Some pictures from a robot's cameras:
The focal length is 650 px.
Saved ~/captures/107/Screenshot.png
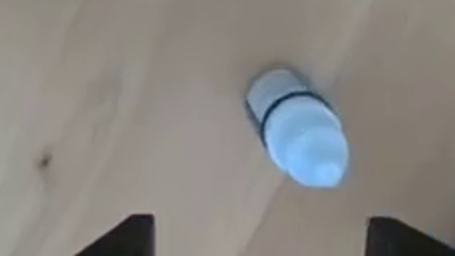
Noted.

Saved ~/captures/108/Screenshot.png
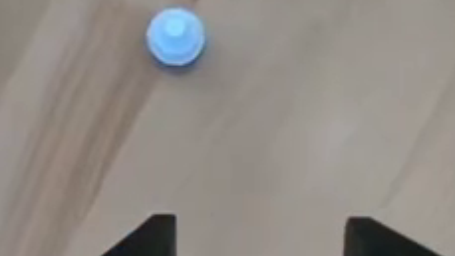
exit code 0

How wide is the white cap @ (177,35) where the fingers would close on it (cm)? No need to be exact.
Around 2cm across.
